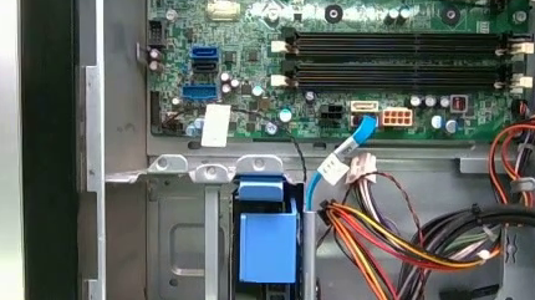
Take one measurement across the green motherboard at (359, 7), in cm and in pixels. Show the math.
Physical size ≈ 24.3 cm
Endpoints: (149, 7), (528, 7)
Size in pixels = 528 - 149 = 379 px
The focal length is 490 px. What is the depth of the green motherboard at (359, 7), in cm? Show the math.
Distance = focal length × physical size / size in pixels = 490 × 24.3 / 379 = 31.4 cm
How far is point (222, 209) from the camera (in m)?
0.193
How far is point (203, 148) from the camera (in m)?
0.330
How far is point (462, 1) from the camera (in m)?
0.313
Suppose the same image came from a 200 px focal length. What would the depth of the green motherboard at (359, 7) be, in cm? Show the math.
Distance = focal length × physical size / size in pixels = 200 × 24.3 / 379 = 12.8 cm
